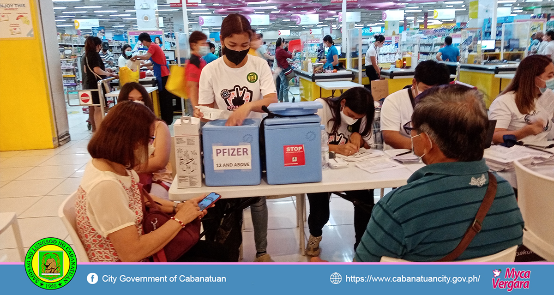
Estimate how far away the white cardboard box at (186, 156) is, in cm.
193.5
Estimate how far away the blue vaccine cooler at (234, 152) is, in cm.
193.5
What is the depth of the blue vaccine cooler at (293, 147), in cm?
193.9
